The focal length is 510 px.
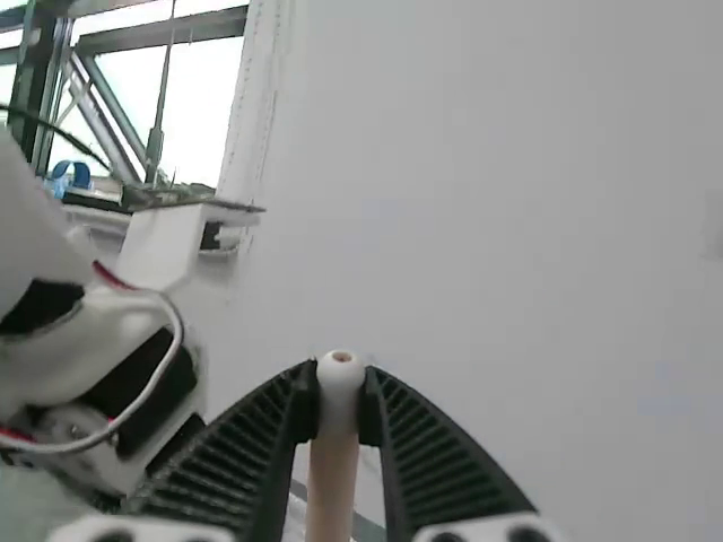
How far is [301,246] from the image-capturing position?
66.7 centimetres

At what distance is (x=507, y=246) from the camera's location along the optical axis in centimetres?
52.4

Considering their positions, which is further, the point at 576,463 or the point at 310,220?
the point at 310,220

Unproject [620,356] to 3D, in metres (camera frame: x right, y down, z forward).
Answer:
(0.222, 0.075, 0.456)

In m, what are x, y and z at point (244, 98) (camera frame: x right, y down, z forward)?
(-0.186, -0.254, 0.749)

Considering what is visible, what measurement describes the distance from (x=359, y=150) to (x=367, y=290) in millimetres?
175

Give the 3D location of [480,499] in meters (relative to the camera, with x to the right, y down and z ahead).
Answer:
(0.018, 0.037, 0.084)

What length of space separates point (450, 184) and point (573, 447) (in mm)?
292

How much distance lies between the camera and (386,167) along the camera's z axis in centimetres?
60.8

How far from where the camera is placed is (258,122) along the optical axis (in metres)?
0.731

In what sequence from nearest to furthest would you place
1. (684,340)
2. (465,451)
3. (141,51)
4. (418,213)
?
1. (465,451)
2. (684,340)
3. (418,213)
4. (141,51)

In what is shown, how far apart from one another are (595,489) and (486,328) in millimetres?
174

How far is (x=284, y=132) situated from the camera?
702mm

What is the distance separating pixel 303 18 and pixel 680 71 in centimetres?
47.2

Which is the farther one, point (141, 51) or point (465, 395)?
point (141, 51)

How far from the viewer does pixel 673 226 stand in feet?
1.488

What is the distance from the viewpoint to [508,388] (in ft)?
1.673

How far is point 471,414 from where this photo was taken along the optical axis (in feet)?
1.739

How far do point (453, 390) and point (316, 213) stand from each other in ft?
0.923

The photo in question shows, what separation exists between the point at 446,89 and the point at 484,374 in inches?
12.51

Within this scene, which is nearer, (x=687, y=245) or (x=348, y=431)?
(x=348, y=431)

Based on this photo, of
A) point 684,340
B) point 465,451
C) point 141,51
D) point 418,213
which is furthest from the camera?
point 141,51

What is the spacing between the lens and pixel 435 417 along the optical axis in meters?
0.105
